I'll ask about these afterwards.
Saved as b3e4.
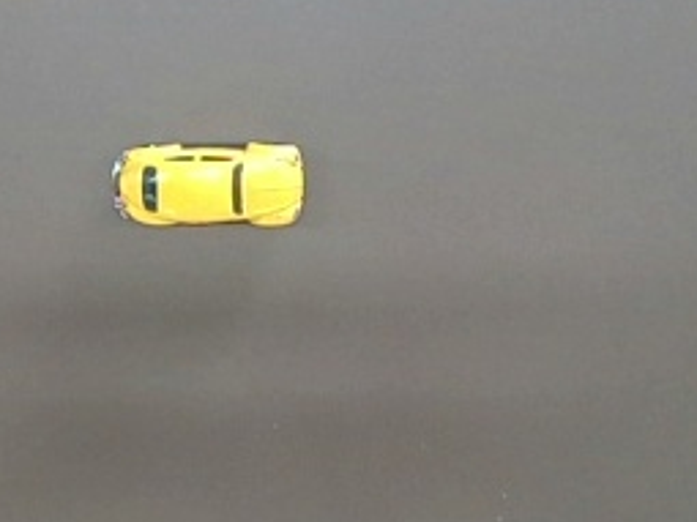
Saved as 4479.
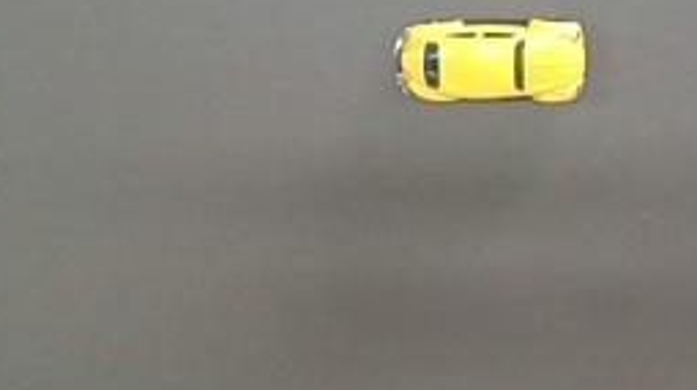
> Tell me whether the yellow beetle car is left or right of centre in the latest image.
right
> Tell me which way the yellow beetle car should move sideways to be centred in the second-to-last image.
right
